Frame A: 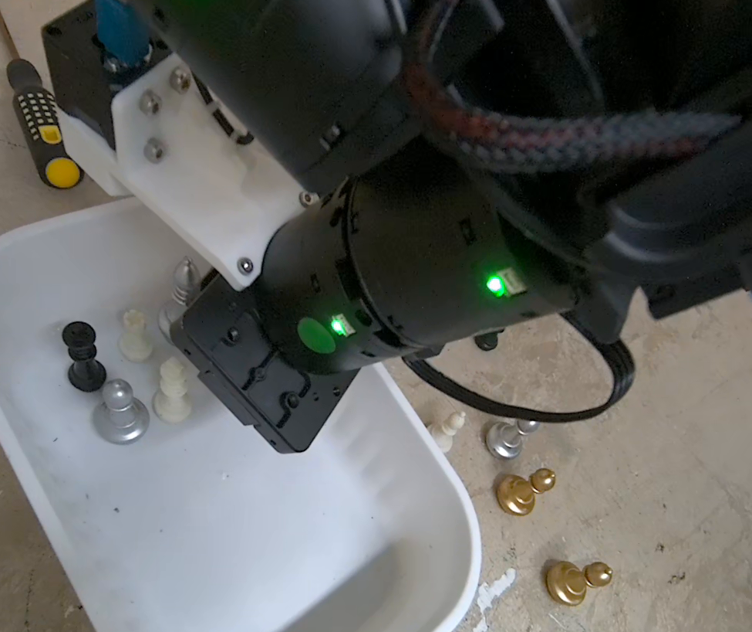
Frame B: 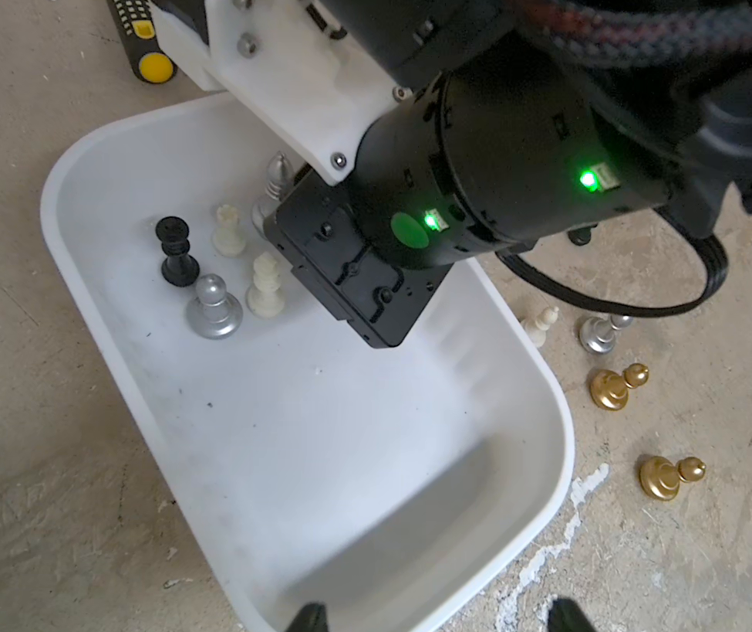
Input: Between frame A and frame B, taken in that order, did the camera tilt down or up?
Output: Down
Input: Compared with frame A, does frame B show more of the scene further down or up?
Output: Down
